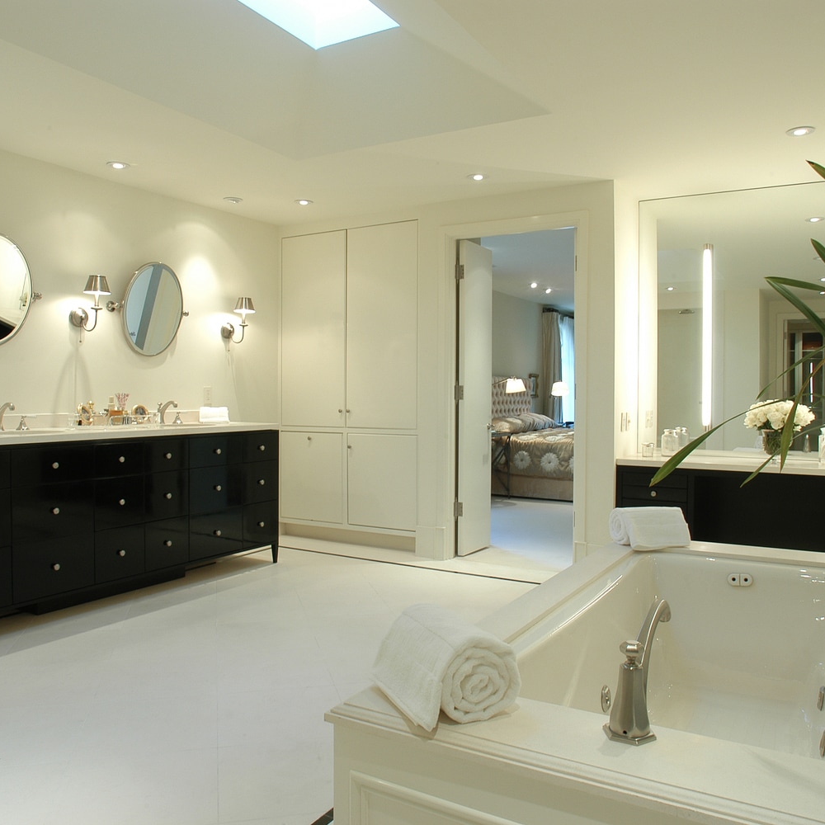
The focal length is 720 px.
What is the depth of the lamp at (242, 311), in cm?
481.7
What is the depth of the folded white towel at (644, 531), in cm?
286.9
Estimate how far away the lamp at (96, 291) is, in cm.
416.8
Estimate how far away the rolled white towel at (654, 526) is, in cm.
286.9
